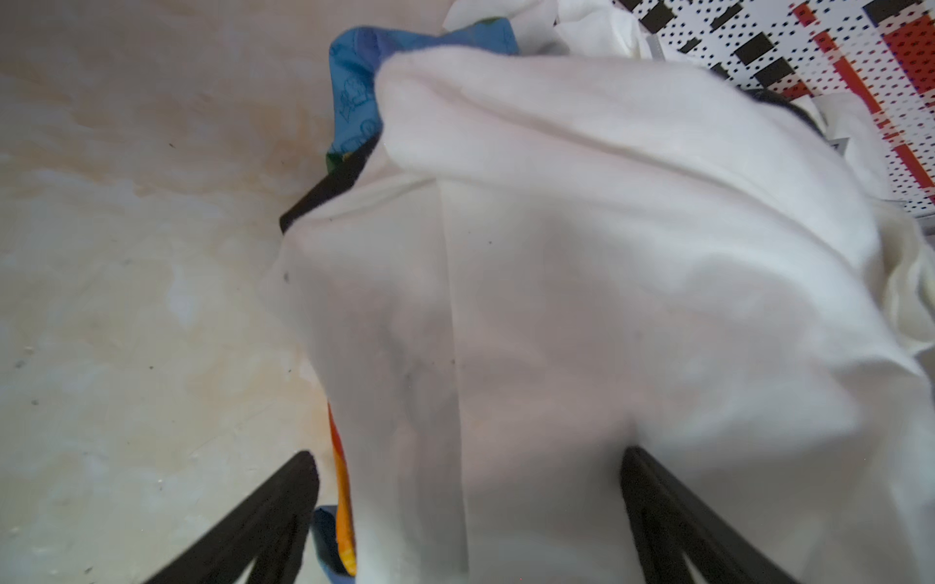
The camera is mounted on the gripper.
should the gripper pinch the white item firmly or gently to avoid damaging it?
gently
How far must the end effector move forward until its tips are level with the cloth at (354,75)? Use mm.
133 mm
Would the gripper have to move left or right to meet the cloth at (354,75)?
left
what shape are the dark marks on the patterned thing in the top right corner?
the bigger ones are roughly rectangular blocks, with small dots around them.
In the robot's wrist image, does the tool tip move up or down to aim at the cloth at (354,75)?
up
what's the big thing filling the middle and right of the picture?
a piece of white fabric
